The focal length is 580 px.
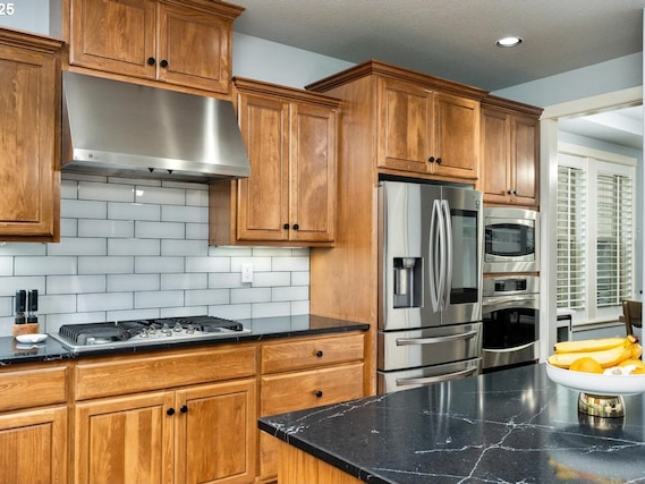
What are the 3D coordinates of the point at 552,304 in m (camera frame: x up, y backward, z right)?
(-0.48, -4.52, 1.79)

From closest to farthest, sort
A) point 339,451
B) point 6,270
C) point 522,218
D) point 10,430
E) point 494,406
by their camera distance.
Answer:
point 339,451
point 494,406
point 10,430
point 6,270
point 522,218

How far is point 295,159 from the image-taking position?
3475mm

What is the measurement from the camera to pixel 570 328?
5013 millimetres

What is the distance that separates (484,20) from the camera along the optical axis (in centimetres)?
340

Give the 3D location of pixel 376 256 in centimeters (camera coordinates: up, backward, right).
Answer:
(-9, -340, 32)

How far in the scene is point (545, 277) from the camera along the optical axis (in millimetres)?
4456

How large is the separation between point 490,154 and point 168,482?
118 inches

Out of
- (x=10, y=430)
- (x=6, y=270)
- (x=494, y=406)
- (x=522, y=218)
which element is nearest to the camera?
(x=494, y=406)

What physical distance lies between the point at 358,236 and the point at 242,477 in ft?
4.87

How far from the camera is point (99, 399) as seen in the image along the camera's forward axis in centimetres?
250

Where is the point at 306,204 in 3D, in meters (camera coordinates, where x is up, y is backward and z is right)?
(0.23, -3.52, -0.10)

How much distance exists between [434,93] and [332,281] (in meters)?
1.37

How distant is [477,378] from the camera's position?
207cm

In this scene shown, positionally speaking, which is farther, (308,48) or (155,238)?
(308,48)

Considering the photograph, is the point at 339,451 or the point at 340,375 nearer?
the point at 339,451

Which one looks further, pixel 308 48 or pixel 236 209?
pixel 308 48

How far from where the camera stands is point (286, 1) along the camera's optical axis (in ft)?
10.4

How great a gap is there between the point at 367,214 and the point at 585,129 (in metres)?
3.42

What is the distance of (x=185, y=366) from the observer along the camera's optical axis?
8.99 ft

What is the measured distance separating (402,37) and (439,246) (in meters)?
1.34

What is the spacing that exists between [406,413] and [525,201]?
3.16 m

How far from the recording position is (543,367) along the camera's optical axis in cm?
224
